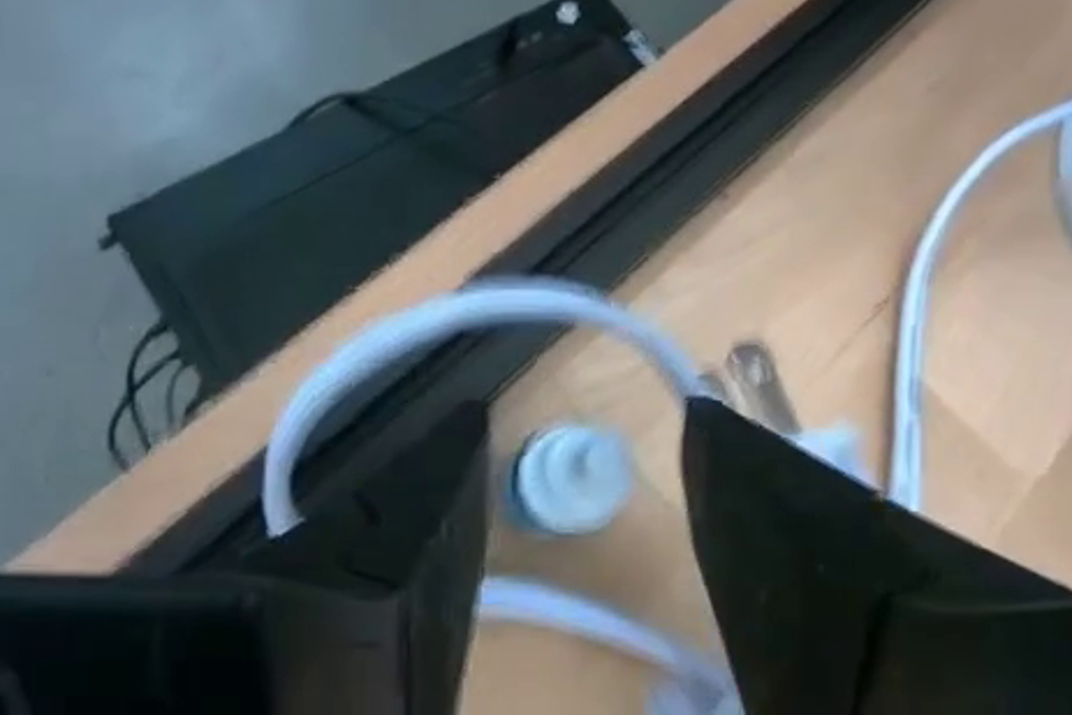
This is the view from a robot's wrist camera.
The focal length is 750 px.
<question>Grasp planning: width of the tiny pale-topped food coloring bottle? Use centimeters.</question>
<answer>2.5 cm</answer>
